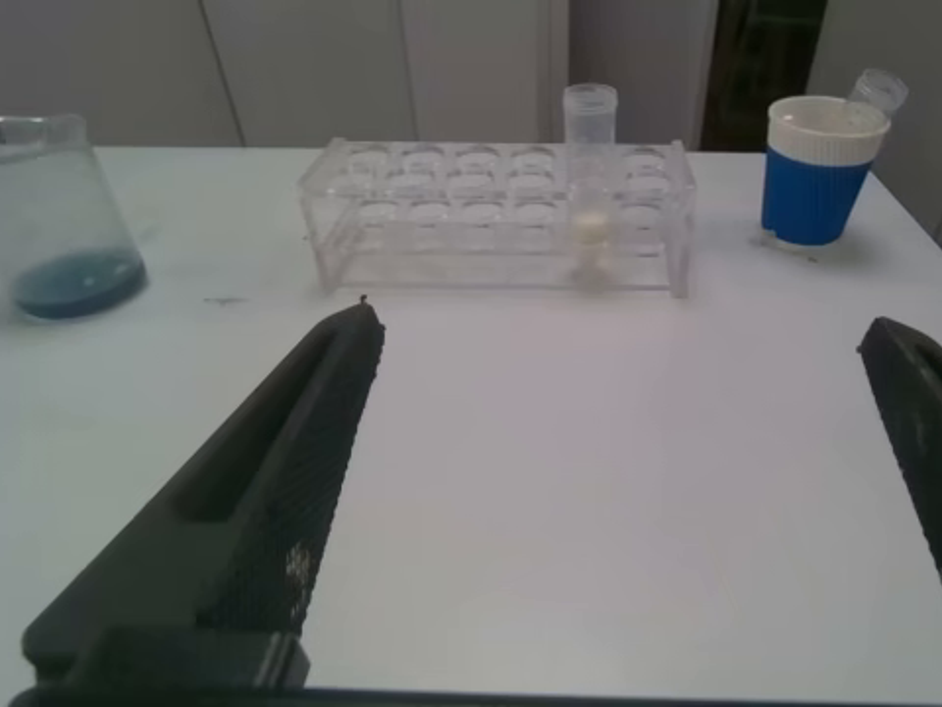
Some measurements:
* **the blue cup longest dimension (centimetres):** 10.3
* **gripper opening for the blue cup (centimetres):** 6.3
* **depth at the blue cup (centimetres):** 41.6
